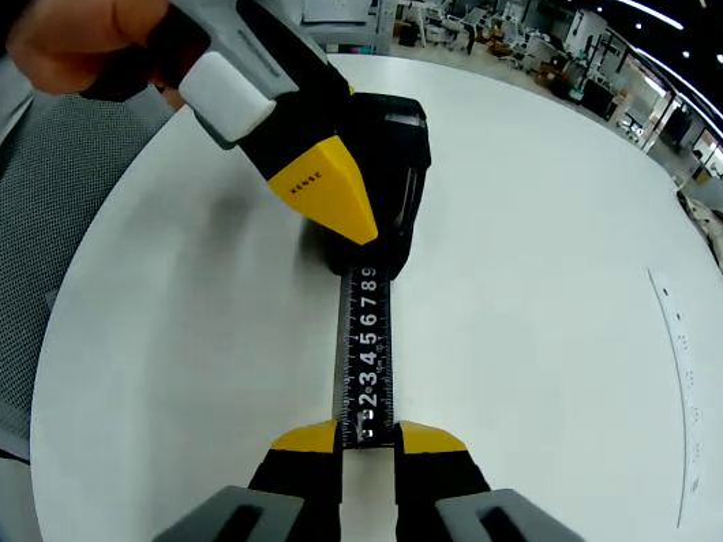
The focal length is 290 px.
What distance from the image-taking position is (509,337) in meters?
0.152

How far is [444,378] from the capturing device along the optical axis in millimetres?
138

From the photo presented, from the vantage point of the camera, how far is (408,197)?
12.3 cm

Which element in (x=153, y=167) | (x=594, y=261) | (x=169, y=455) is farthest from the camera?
(x=153, y=167)

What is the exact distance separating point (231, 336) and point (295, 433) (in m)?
0.074

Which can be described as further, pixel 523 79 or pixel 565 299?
pixel 523 79

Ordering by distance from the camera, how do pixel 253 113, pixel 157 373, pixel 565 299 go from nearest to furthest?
pixel 253 113 < pixel 157 373 < pixel 565 299

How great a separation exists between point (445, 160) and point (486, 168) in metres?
0.041

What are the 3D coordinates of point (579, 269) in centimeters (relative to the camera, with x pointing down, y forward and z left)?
(-0.4, 18.6, -17.6)

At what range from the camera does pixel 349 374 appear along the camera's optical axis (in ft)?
0.394

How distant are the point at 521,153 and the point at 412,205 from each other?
23.7 centimetres

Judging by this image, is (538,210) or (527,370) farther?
(538,210)

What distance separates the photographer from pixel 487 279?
0.173m

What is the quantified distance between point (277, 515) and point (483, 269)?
0.174 meters

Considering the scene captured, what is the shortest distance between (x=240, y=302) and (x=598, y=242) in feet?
0.996

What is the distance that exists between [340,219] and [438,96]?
0.330 m

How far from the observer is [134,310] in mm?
143

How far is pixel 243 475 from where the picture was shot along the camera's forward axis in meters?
0.104

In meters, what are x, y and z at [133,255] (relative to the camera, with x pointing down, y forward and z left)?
(-0.014, 0.165, 0.170)

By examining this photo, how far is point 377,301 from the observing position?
14.1 cm

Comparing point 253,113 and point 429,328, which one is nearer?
point 253,113

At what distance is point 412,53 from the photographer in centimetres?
274.3

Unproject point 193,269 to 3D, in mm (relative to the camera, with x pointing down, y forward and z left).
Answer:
(-2, 162, 108)
